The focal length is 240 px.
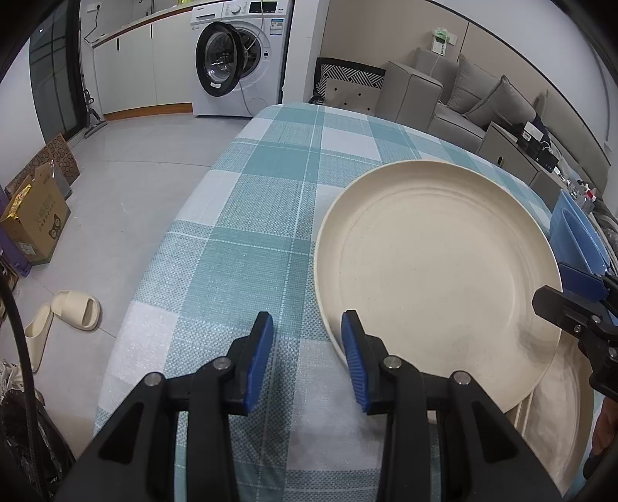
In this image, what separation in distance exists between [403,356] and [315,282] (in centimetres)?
6.8

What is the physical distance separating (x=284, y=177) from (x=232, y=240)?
0.088 metres

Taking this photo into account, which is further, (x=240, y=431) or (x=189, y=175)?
(x=189, y=175)

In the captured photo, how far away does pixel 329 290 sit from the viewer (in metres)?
0.140

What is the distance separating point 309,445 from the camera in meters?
0.091

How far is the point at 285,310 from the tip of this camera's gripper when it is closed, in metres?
0.014

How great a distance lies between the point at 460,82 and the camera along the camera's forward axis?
102.1cm

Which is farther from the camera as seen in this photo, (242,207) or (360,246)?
(242,207)

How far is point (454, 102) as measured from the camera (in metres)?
1.143

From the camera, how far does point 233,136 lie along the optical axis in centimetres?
116.7

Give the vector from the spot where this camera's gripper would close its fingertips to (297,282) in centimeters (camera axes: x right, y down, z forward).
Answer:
(-0.6, -1.8, 1.8)

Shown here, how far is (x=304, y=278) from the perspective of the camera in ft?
0.496

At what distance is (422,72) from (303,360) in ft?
6.244

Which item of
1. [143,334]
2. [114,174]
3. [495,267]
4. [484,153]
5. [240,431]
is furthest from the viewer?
[114,174]

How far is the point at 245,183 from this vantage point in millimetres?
203

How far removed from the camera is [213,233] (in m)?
0.163

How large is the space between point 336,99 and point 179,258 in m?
1.947

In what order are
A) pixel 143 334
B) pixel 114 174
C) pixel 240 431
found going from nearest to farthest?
pixel 240 431
pixel 143 334
pixel 114 174

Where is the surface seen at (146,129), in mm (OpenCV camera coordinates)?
(-1128, -891, 1204)

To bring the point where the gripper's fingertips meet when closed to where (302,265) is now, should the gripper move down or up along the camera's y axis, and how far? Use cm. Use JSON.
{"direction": "up", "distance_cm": 2.9}

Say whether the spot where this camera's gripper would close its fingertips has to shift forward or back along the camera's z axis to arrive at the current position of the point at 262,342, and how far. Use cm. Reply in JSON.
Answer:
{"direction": "back", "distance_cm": 3.6}

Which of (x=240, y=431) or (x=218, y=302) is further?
(x=218, y=302)

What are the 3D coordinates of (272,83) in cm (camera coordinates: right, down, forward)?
(-20.6, -101.5, 111.4)

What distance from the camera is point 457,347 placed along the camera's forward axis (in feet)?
0.393

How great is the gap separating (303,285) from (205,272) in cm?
6.4

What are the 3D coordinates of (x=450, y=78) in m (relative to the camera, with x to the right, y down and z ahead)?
(1.022, -1.274, 1.096)

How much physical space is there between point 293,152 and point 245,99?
131.7cm
